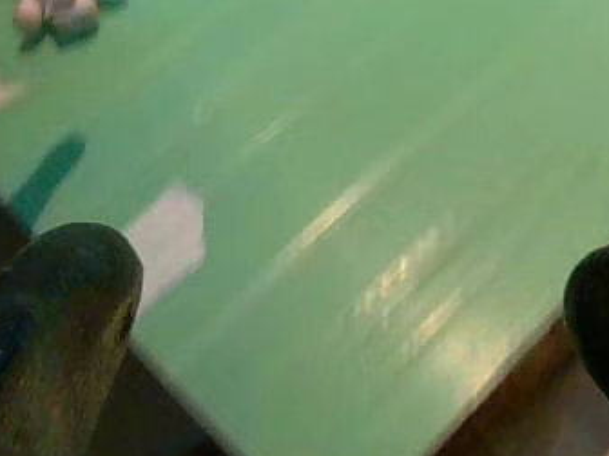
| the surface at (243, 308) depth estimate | 24.1 centimetres |
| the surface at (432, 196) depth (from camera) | 25.4 centimetres |
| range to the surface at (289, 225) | 25.5 centimetres |
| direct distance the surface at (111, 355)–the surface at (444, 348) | 14.6 centimetres |
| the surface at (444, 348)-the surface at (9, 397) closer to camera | The surface at (9, 397) |
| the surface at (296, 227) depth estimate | 25.5 centimetres |
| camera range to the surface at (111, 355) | 9.6 centimetres |
